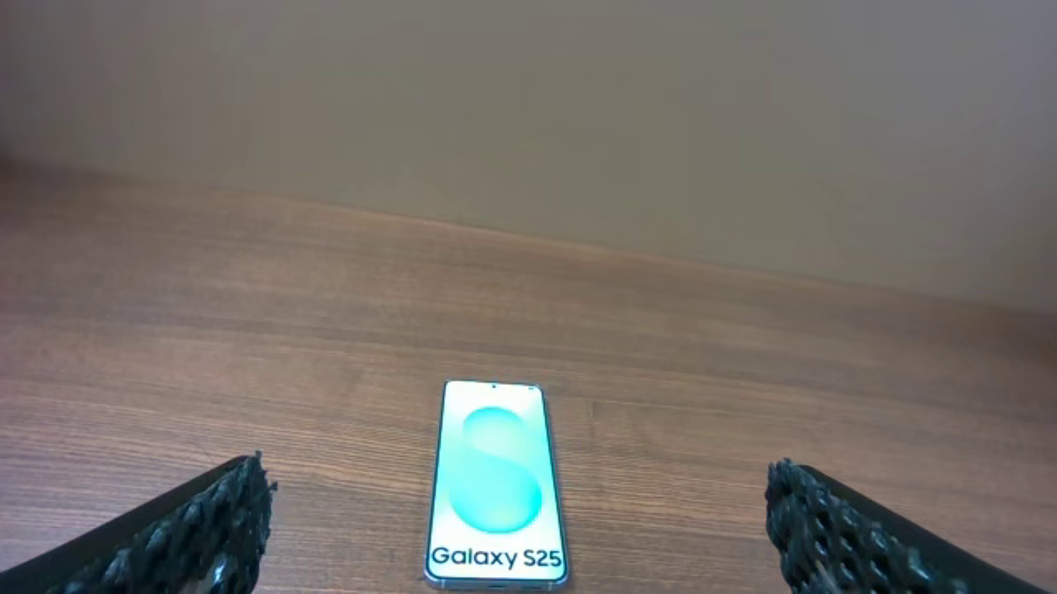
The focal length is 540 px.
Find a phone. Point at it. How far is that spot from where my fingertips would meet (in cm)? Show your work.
Where the fingertips would meet: at (524, 488), depth ≈ 9.5 cm
Phone: at (497, 533), depth ≈ 27.3 cm
Ahead = object depth − fingertip depth = 27.3 − 9.5 = 17.8 cm
Right of the fingertips ≈ -1.6 cm
Down from the fingertips ≈ 8.6 cm
Distance = √(ahead² + right² + down²) = √(17.8² + (-1.6)² + 8.6²) = 19.8 cm
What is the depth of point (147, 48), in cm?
53.1
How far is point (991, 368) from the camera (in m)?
0.529
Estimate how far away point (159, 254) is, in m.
0.465
